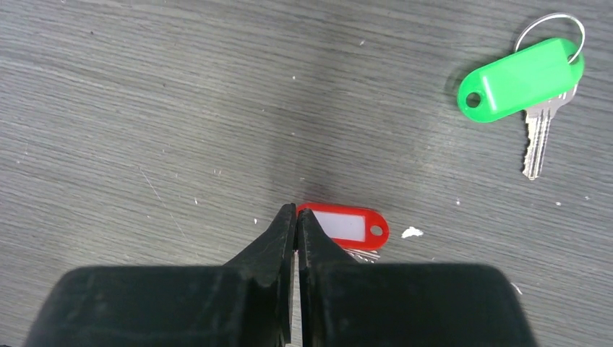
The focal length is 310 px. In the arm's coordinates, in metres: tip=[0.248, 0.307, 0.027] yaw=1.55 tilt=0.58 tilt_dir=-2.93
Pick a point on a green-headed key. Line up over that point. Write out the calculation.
Green-headed key: at (533, 75)
Going straight down, the gripper lands at: (301, 203)
Error right in the image ≈ 0.093 m
Error up in the image ≈ 0.064 m
Image right, in the arm's axes = (cos(yaw), sin(yaw)) = (cos(1.55), sin(1.55)) = (0.021, 1.000)
Image up, in the arm's axes = (-sin(yaw), cos(yaw)) = (-1.000, 0.021)
Move = error right × image right + error up × image up = 0.093 × (0.021, 1.000) + 0.064 × (-1.000, 0.021) = (-0.062, 0.094) m
New position = tip + move = (0.248, 0.307) + (-0.062, 0.094) = (0.186, 0.401) m
Length of the move = √((-0.062)² + 0.094²) = 0.113 m
Already lined up (within 0.02 m)? 0.113 ≥ 0.02, so no
